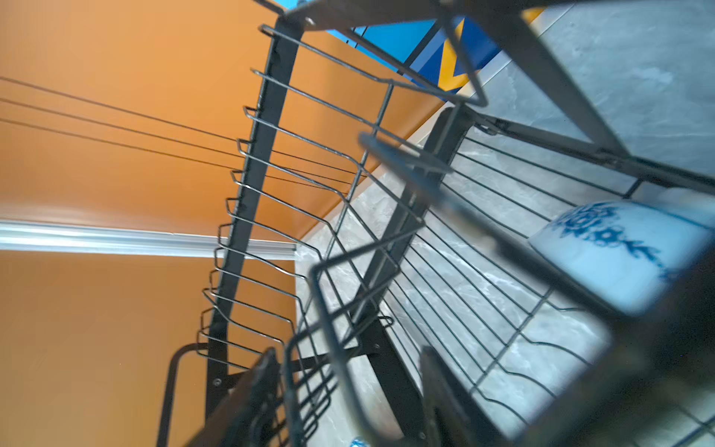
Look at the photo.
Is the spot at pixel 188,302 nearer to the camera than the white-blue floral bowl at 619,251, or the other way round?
The white-blue floral bowl at 619,251
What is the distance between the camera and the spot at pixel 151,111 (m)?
0.334 meters
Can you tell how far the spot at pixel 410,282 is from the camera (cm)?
35.7 centimeters
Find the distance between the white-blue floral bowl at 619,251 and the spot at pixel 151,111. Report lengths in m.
0.466 meters
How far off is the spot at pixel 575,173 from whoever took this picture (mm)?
216 millimeters
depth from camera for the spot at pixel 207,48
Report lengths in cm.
27.2 centimeters
